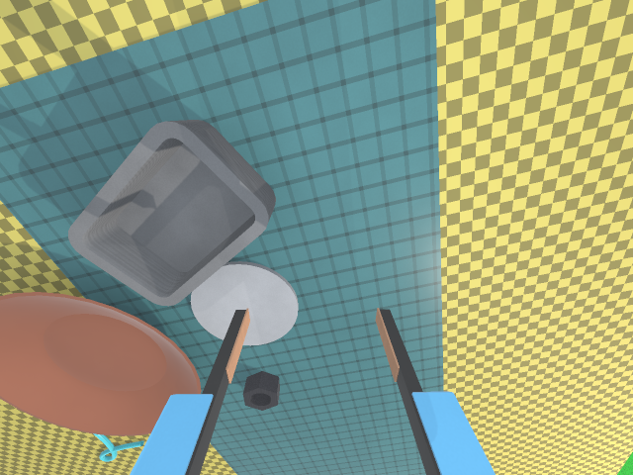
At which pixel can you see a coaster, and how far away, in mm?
(243, 293), 196 mm

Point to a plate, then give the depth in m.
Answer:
[87,364], 0.230 m

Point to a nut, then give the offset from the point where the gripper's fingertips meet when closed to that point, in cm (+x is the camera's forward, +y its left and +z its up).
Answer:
[264,386], offset (9.3, 4.7, -9.7)

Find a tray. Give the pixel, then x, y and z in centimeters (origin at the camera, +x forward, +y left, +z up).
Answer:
(174, 212), at (16.5, 9.5, 1.7)

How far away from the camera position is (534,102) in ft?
0.470

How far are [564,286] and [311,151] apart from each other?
0.234 metres

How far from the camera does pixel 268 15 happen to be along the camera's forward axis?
12.3 cm

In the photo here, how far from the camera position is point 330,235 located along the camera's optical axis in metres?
0.178

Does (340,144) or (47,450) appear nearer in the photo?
(340,144)

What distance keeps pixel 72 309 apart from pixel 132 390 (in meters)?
0.111

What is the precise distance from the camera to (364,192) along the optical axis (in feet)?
0.540

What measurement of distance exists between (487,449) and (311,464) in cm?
23.4

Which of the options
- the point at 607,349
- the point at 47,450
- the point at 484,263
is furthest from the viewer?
the point at 47,450

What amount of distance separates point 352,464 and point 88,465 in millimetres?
351

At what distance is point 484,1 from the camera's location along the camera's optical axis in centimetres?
12.3

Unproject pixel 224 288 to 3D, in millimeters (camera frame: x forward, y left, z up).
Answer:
(193, 72, -40)

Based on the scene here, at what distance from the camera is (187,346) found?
0.747ft

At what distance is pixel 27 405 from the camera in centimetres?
22.6

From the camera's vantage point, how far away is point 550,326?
0.738 feet

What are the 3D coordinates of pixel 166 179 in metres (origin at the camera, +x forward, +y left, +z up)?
(0.155, 0.094, 0.036)

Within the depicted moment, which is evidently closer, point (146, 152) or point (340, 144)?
point (146, 152)
